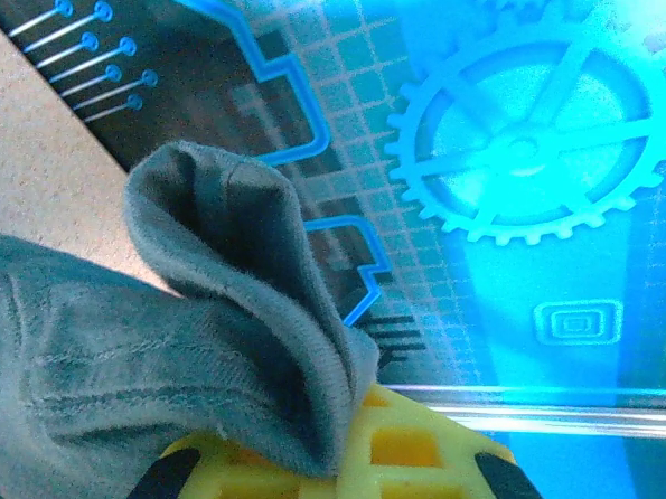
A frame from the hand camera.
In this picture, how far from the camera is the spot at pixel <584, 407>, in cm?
around 81.5 centimeters

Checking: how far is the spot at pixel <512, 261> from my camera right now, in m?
around 0.578 meters

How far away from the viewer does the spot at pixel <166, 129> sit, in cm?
around 52.5 centimeters

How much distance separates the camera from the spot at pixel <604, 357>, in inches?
around 27.2 inches

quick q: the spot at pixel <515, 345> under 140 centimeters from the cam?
yep

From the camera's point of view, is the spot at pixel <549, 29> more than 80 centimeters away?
nope

